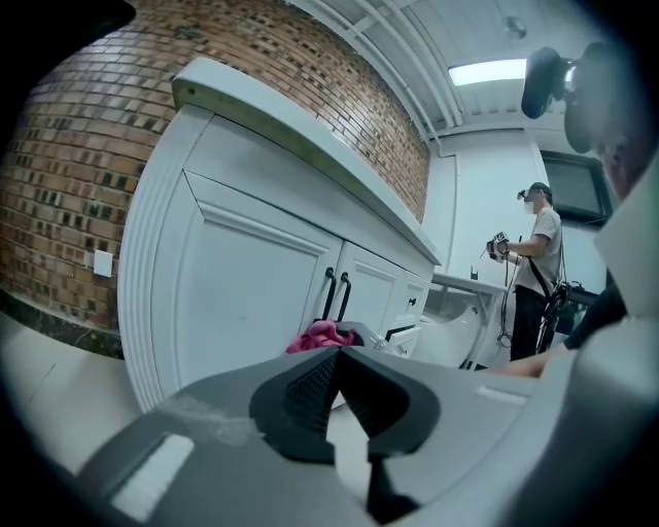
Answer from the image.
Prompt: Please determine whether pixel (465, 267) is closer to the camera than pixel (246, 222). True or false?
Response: False.

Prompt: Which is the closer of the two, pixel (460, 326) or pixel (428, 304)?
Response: Pixel (460, 326).

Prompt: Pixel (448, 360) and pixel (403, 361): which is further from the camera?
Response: Pixel (448, 360).

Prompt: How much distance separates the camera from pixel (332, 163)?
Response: 219 mm.

